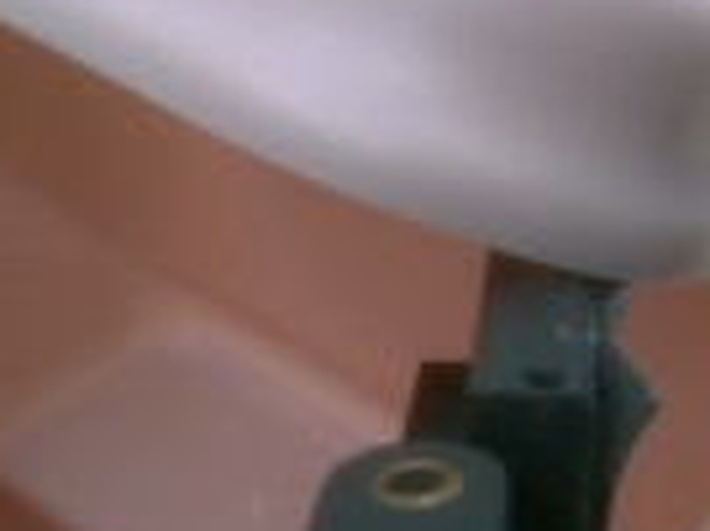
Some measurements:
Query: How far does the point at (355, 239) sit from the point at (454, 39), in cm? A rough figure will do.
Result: Around 24 centimetres.
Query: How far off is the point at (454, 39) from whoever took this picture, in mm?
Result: The point at (454, 39) sits about 88 millimetres away.
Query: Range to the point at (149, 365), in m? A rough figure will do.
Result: Approximately 0.37 metres.
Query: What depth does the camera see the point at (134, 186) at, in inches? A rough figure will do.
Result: About 14 inches.
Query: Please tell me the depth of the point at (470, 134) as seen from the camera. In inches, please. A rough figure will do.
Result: Maybe 3 inches.
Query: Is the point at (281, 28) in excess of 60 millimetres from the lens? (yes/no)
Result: yes
